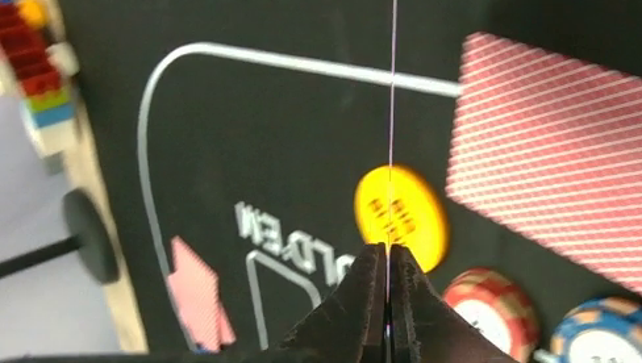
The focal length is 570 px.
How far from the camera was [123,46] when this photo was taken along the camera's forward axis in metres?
0.429

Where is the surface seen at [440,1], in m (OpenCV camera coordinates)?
(0.041, -0.061, 0.192)

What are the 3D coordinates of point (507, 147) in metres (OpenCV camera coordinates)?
(0.063, -0.011, 0.188)

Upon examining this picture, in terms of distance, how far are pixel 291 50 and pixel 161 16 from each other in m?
0.133

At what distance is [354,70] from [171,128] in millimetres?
202

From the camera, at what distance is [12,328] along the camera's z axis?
2.423 ft

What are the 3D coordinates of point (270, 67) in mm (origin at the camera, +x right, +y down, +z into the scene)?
(-24, -56, 287)

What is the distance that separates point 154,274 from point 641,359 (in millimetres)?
456

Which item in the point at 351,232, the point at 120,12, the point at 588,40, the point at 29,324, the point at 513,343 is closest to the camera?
the point at 588,40

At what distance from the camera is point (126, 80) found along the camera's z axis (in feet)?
1.453

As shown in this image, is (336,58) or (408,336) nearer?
(408,336)

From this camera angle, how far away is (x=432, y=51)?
0.202 meters

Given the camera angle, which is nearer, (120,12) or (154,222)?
(120,12)

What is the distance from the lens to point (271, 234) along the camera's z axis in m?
0.341

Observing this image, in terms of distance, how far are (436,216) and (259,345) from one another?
22.8 cm

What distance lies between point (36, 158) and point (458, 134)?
0.626m

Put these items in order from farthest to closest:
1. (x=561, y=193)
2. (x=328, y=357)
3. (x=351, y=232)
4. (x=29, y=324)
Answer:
(x=29, y=324) > (x=351, y=232) > (x=561, y=193) > (x=328, y=357)

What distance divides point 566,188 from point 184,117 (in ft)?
0.887

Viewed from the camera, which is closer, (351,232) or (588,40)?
(588,40)

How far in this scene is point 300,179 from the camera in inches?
11.70

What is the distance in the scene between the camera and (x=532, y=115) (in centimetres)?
17.7

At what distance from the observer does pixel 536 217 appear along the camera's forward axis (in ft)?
0.615

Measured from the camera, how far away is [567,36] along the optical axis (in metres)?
0.159
